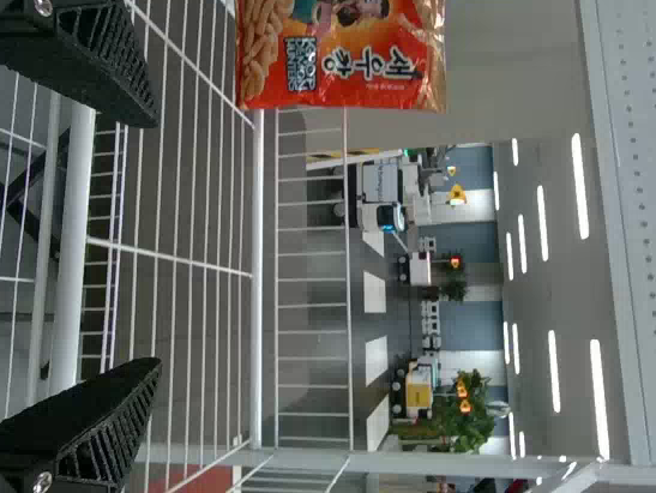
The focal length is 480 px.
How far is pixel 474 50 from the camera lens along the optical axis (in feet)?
4.952

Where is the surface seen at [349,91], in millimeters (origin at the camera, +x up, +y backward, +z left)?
(155, -469, -22)

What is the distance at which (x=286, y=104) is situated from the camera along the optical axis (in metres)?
0.473

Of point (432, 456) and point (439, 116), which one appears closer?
point (432, 456)

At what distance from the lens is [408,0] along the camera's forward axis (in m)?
0.452

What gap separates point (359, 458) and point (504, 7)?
60.62 inches

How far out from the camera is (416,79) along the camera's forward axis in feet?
1.488

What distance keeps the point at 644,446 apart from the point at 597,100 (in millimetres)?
313

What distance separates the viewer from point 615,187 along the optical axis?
1.385 feet

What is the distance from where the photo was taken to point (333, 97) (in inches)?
18.64

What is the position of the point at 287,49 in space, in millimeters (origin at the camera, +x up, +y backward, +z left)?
(192, -458, 39)

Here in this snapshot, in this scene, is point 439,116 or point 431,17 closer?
point 431,17

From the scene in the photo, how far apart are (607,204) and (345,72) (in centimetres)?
27.7

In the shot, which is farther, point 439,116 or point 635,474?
point 439,116

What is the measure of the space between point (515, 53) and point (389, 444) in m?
6.284

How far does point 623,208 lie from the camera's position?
1.369 feet

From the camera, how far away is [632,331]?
1.303ft

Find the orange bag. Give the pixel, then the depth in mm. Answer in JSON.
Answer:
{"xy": [341, 34], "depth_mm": 456}
